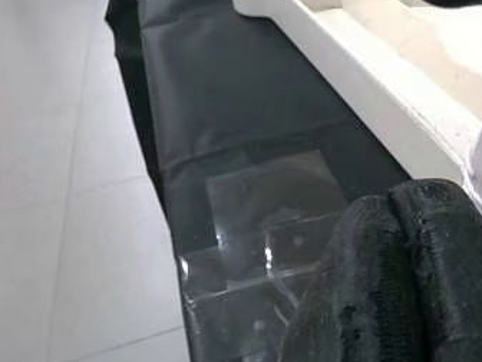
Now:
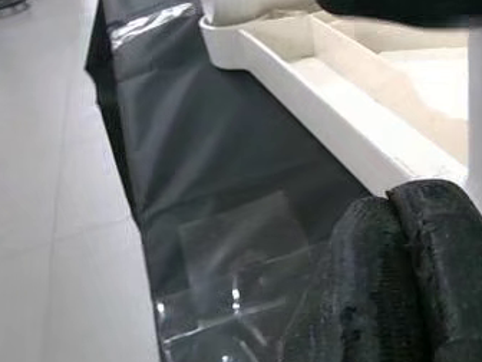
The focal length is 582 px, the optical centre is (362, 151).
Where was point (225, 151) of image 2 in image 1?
[256, 103]
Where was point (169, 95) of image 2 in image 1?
[197, 43]
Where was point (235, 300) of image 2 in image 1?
[268, 261]
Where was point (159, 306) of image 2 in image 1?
[184, 264]
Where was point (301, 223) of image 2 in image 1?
[339, 182]
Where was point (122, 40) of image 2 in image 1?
out of view
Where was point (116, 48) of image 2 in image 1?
out of view
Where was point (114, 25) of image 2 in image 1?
out of view
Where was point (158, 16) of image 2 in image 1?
out of view
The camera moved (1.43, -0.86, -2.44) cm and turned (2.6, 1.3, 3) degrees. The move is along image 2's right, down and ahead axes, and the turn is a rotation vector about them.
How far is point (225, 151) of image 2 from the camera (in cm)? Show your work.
Match in image 1: (256, 103)
Lens distortion: small
Without the rotation = (256, 103) rotated by (-2.6, -1.3, -3) degrees = (241, 135)
Shift in x = 241 - 225 = 16 px
Pixels from centre = 241 - 362 = -121 px
Depth = (focal length * move right - pixels from centre * move ahead) / shift = (582 * 1.43 - (-121) * (-2.44)) / 16 = (832.26 - 295.24) / 16 = 537.02 / 16 = 33.6 cm
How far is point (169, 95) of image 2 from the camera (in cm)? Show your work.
Match in image 1: (197, 43)
Lens distortion: small
Without the rotation = (197, 43) rotated by (-2.6, -1.3, -3) degrees = (179, 79)
Shift in y = 79 - 95 = -16 px
Pixels from centre = 79 - 151 = -72 px
Depth = (focal length * move down - pixels from centre * move ahead) / shift = (582 * (-0.86) - (-72) * (-2.44)) / (-16) = (-500.52 - 175.68) / (-16) = -676.2 / (-16) = 42.3 cm
